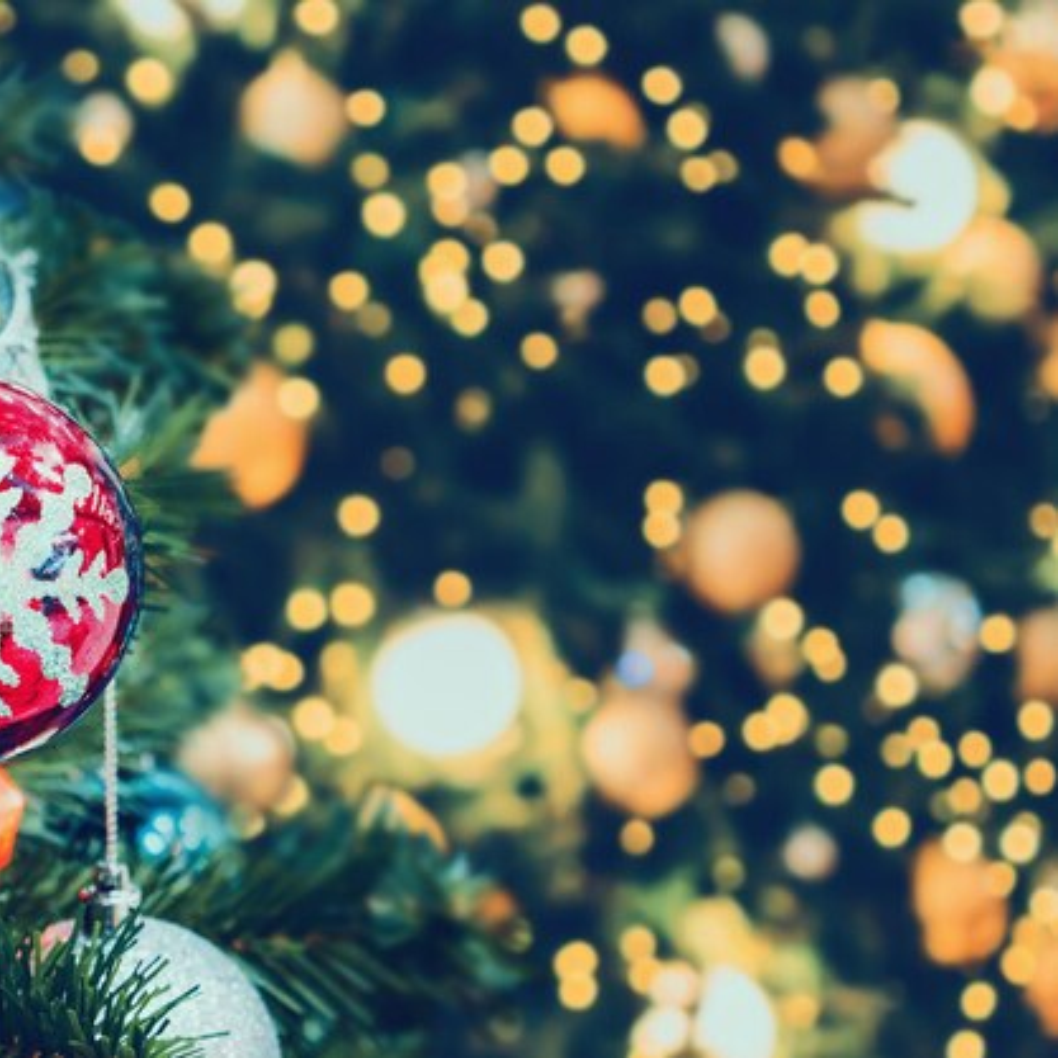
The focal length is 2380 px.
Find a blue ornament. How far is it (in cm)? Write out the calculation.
Location: (171, 818)
Endpoints: (120, 795), (229, 843)
Apparent span = sqrt((229 - 120)^2 + (843 - 795)^2) = 119 px
Physical span ≈ 2.5 cm
Depth = focal length * physical span / apparent span = 2380 * 2.5 / 119 = 50.0 cm
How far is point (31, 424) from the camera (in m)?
0.367
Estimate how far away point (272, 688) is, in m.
0.728
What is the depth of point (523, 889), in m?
0.722
